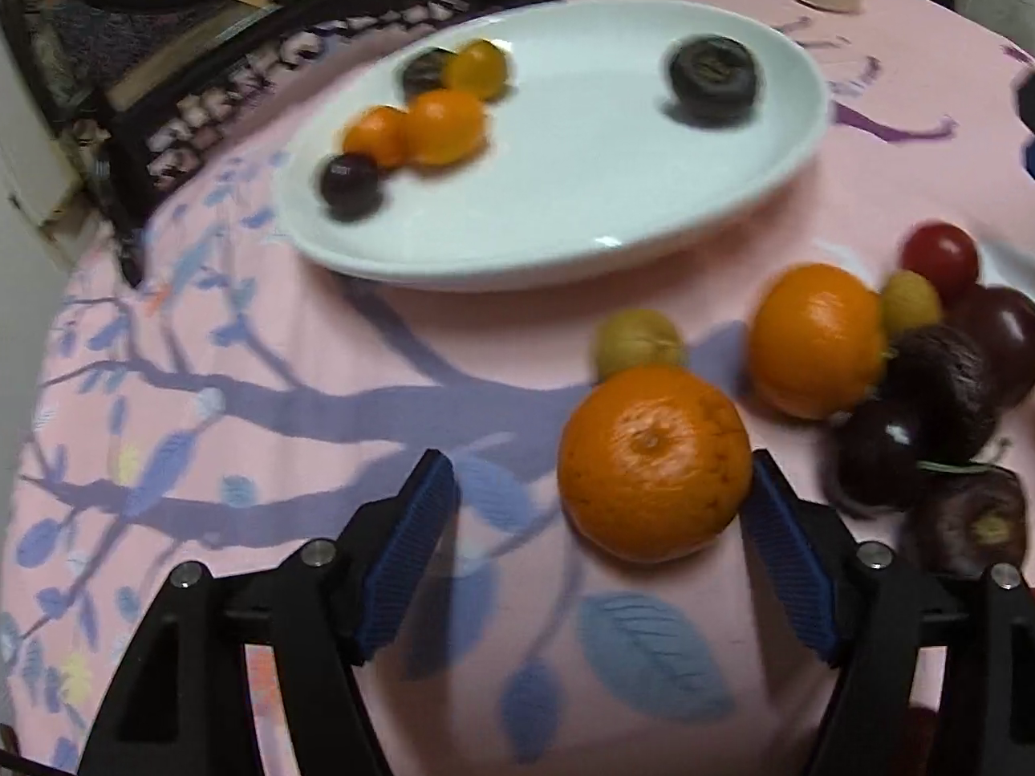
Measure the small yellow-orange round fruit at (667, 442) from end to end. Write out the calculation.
Physical span ~ 4.2 cm
Opposite edges: (602, 546), (705, 382)
Apparent span = sqrt((705 - 602)**2 + (546 - 382)**2) = 194 px
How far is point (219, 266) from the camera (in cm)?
20.7
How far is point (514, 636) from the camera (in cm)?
10.2
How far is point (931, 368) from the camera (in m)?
0.098
